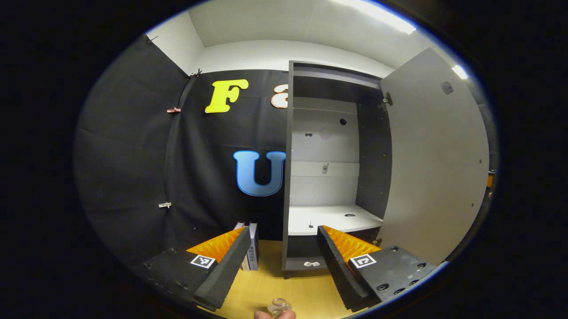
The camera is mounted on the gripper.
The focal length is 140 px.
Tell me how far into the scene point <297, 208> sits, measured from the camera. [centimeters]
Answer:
62.4 centimeters
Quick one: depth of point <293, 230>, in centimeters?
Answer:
39.9 centimeters
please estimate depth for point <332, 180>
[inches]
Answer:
26.2 inches
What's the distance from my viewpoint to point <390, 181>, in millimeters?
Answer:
385 millimeters
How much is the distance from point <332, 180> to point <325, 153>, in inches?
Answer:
6.1 inches
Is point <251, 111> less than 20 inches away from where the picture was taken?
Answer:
No
